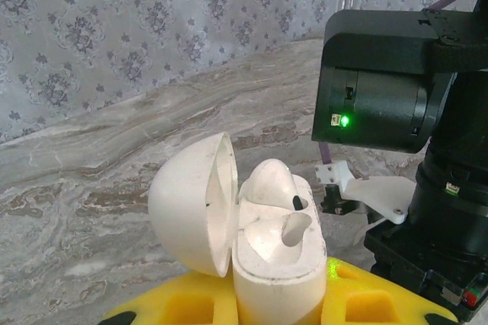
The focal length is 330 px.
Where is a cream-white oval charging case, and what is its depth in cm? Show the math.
Position in the image: (271, 228)
Endpoints: (177, 154), (321, 301)
Apparent size = sqrt((321 - 177)^2 + (301 - 154)^2) = 206 px
Real size ≈ 4.5 cm
Distance from the camera = focal length * real size / apparent size = 330 * 4.5 / 206 = 7.2 cm
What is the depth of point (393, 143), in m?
0.17
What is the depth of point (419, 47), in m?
0.15
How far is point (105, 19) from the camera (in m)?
0.47
